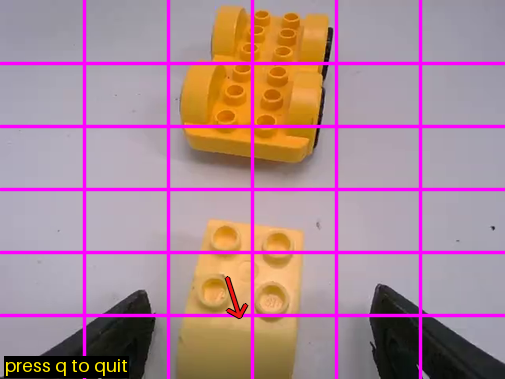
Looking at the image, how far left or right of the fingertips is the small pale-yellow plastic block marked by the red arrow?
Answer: Left by 0.006 m.
